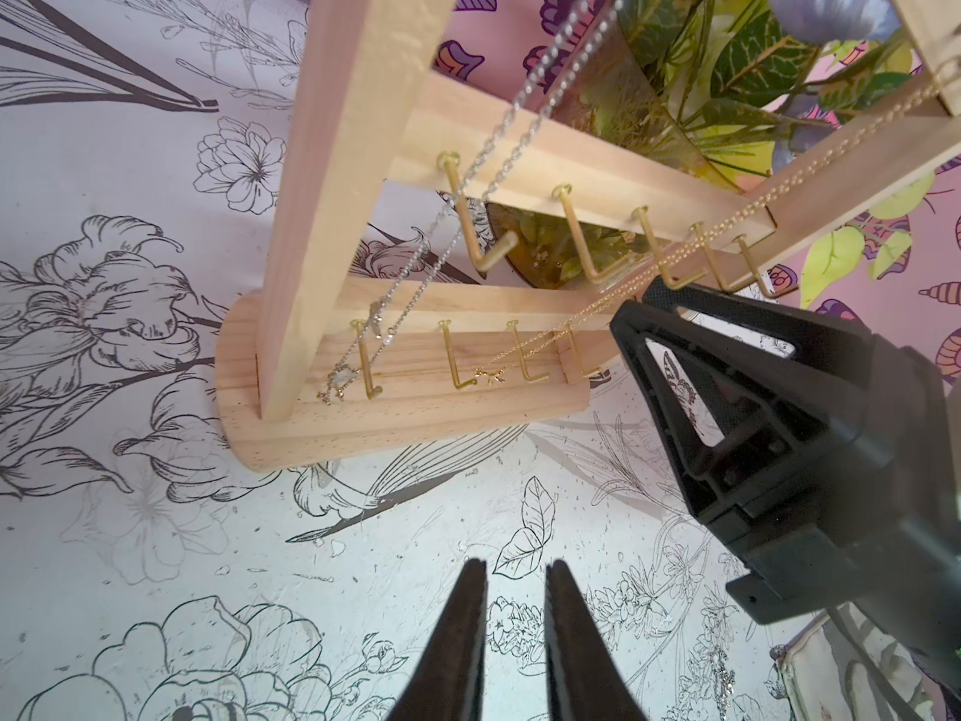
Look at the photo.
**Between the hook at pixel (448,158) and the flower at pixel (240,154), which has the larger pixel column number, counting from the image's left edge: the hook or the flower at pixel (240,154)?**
The hook.

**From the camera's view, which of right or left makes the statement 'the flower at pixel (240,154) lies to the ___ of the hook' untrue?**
Right.

